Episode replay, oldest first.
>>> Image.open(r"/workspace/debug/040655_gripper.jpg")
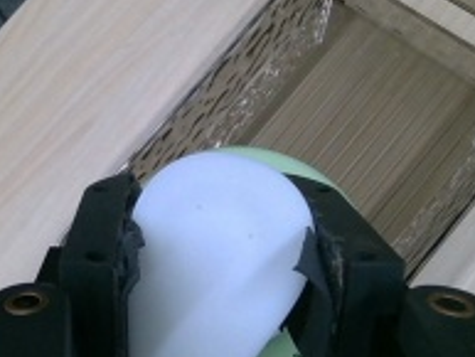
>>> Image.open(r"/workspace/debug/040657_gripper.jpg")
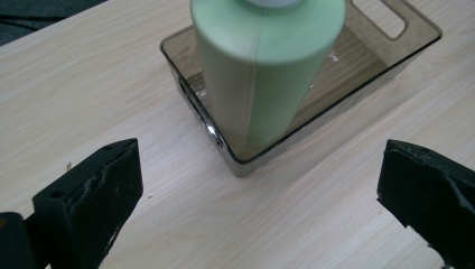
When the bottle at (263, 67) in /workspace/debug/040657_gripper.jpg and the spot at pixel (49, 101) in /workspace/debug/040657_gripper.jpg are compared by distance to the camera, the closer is the bottle at (263, 67) in /workspace/debug/040657_gripper.jpg.
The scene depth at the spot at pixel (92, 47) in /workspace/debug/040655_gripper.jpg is 40.3 cm.
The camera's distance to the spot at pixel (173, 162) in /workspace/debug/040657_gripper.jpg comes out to 28.2 cm.
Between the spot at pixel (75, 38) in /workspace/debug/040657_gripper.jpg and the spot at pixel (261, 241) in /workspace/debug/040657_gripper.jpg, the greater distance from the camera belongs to the spot at pixel (75, 38) in /workspace/debug/040657_gripper.jpg.
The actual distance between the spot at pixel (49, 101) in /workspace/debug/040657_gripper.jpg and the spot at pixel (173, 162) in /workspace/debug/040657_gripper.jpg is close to 18.8 cm.
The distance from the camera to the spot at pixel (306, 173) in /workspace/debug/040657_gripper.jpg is 27.9 cm.
